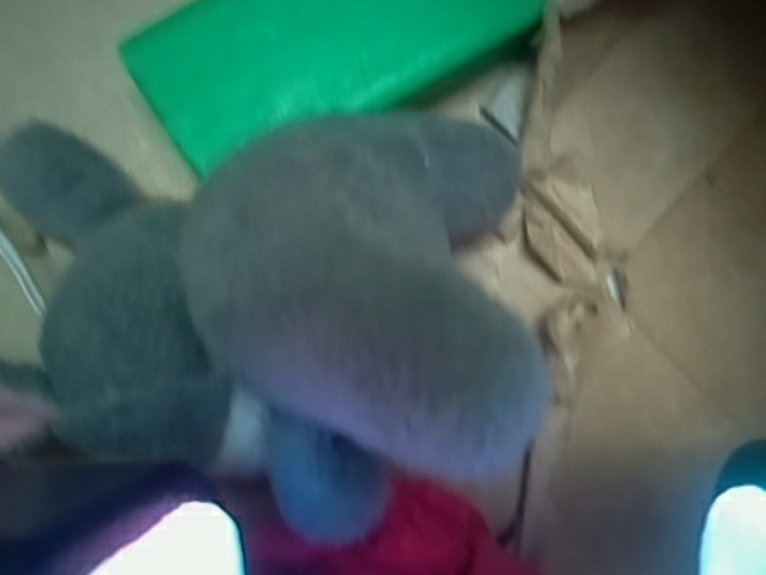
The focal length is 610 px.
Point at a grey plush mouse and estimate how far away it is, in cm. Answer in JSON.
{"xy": [282, 325], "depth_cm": 5.7}
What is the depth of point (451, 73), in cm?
9.4
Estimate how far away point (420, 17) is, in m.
0.092
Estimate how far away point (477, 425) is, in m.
0.051
